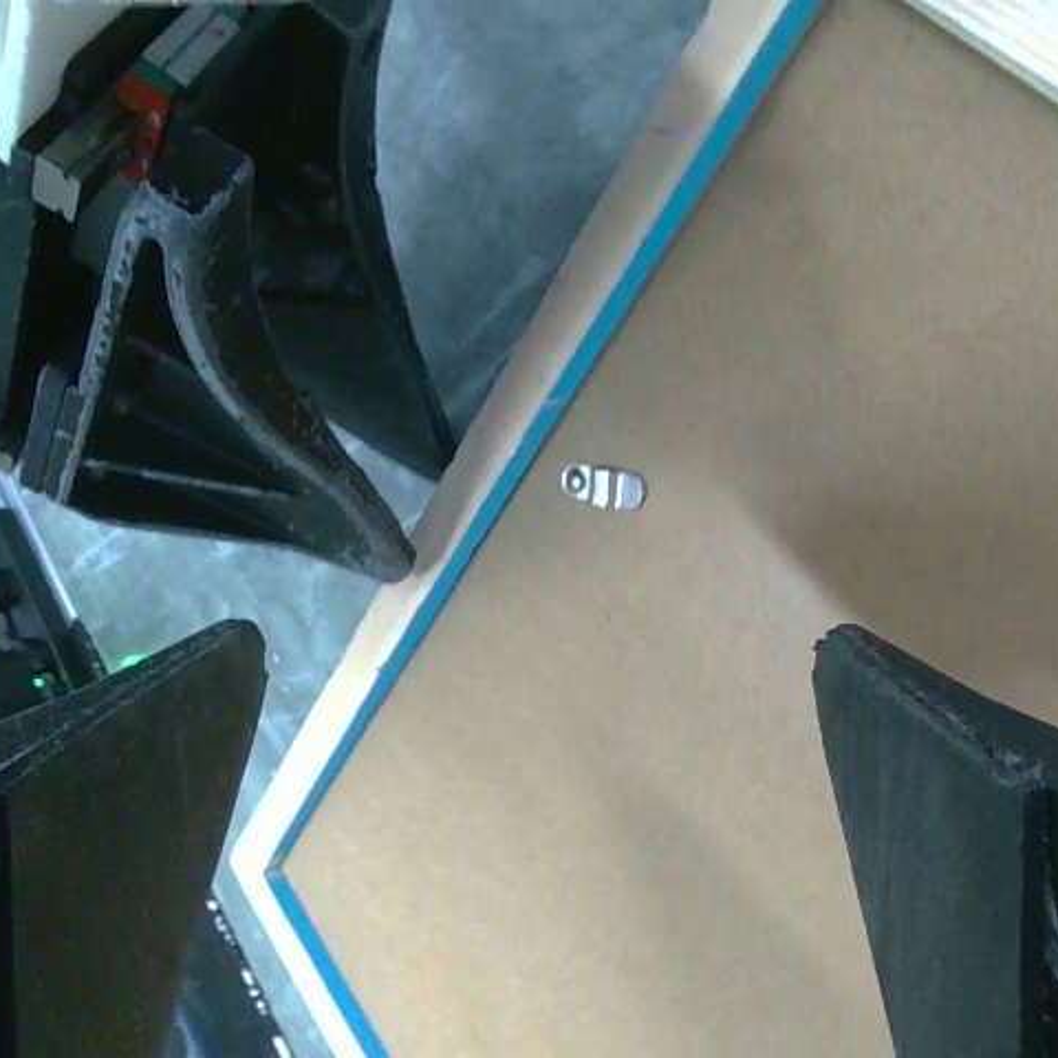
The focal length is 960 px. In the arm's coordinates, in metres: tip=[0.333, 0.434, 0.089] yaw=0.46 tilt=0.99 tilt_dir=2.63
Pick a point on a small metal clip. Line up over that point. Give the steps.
Small metal clip: at (607, 486)
Going straight down, the gripper lands at: (748, 591)
Error right in the image ≈ -0.035 m
Error up in the image ≈ 0.020 m
Image right, in the arm's axes = (cos(yaw), sin(yaw)) = (cos(0.46), sin(0.46)) = (0.896, 0.444)
Image up, in the arm's axes = (-sin(yaw), cos(yaw)) = (-0.444, 0.896)
Move = error right · image right + error up · image up = -0.035 · (0.896, 0.444) + 0.020 · (-0.444, 0.896) = (-0.040, 0.002) m
New position = tip + move = (0.333, 0.434) + (-0.040, 0.002) = (0.293, 0.436) m
Length of the move = √((-0.040)² + 0.002²) = 0.040 m
Lined up already (within 0.02 m)? 0.040 ≥ 0.02, so no
